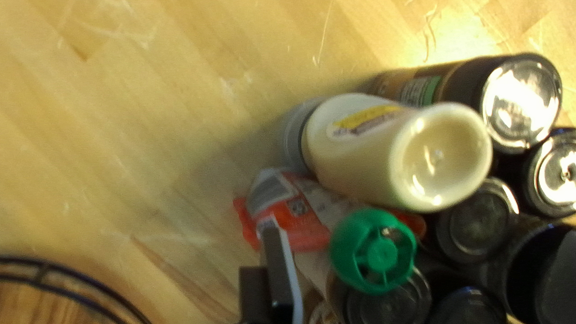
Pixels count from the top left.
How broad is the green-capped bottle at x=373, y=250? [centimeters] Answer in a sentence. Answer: Edge to edge, the green-capped bottle at x=373, y=250 spans 3.3 centimeters.
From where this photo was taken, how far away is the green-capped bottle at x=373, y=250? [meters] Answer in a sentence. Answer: The estimated depth of the green-capped bottle at x=373, y=250 from the camera is 0.176 meters.
